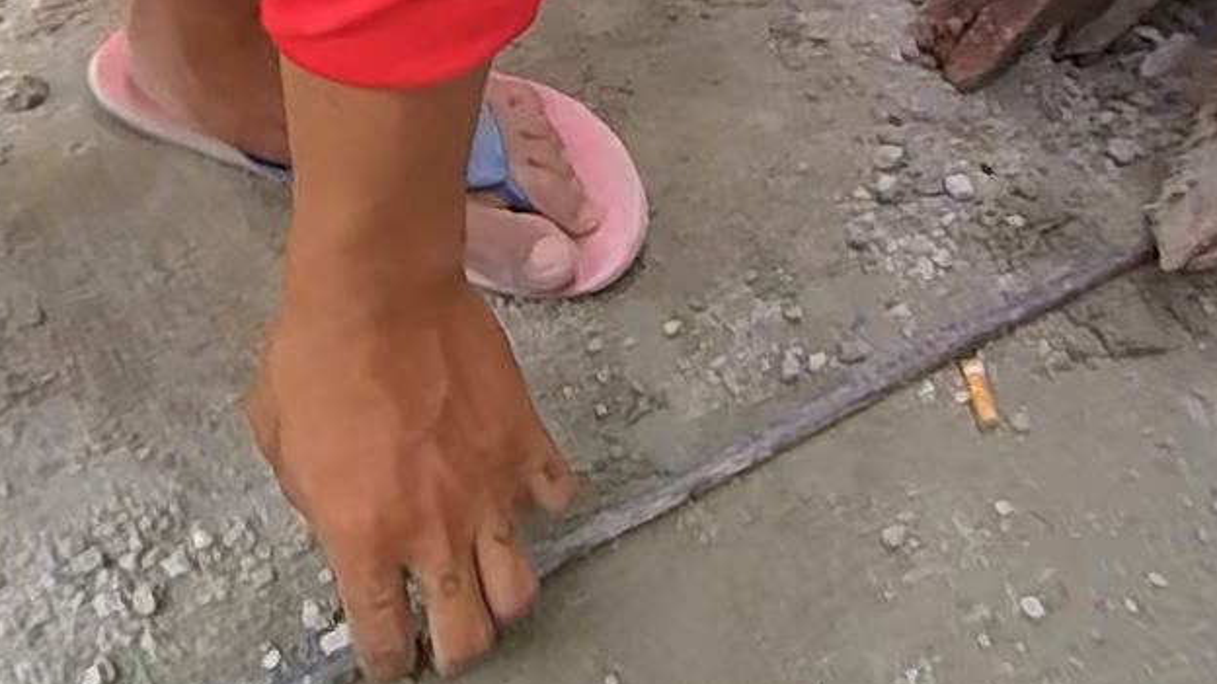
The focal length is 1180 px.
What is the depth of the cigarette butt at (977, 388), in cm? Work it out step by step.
Edges: (968, 358), (993, 429)
Physical size ≈ 3.1 cm
Size in the image = √((993 - 968)² + (429 - 358)²) = 75 px
Depth = focal length × physical size / size in the image = 1180 × 3.1 / 75 = 48.8 cm
